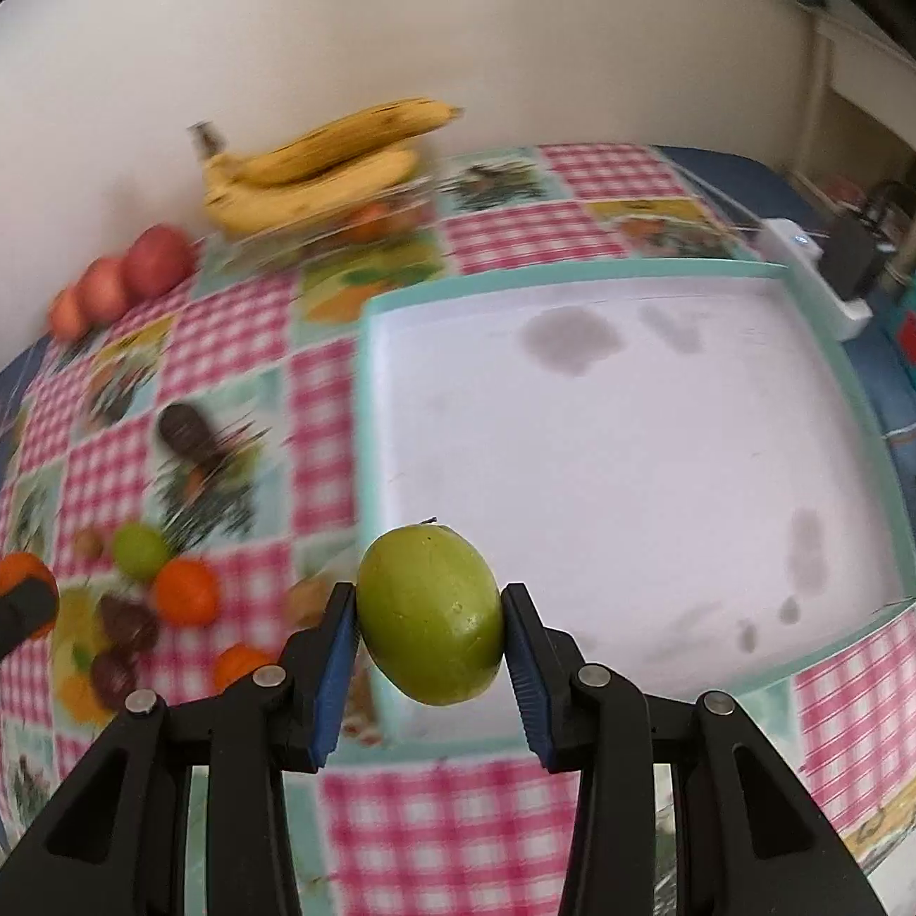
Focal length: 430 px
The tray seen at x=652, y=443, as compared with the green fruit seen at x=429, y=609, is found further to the right in the image.
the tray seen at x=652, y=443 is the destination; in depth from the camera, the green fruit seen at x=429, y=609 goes farther
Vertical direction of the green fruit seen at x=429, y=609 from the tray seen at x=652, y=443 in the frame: down
